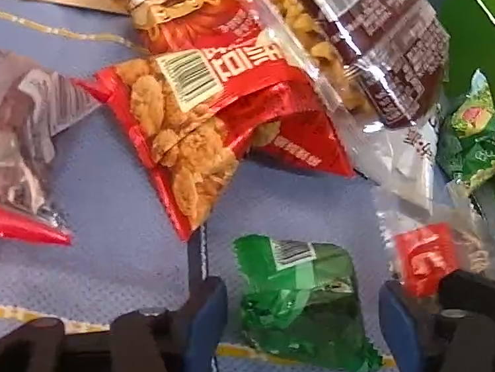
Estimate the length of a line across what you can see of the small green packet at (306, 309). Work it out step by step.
True span ≈ 3.7 cm
Edge pixels: (300, 361), (316, 243)
Span in pixels = √((316 - 300)² + (361 - 243)²) = 119 px
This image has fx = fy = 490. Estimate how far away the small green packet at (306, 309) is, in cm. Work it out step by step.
Distance from the camera = focal length × true span / span in pixels = 490 × 3.7 / 119 = 15.2 cm
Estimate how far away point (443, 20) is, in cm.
35.0
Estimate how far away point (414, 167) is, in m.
0.23
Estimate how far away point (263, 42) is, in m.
0.19
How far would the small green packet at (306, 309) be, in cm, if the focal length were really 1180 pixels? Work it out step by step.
Distance from the camera = focal length × true span / span in pixels = 1180 × 3.7 / 119 = 36.7 cm
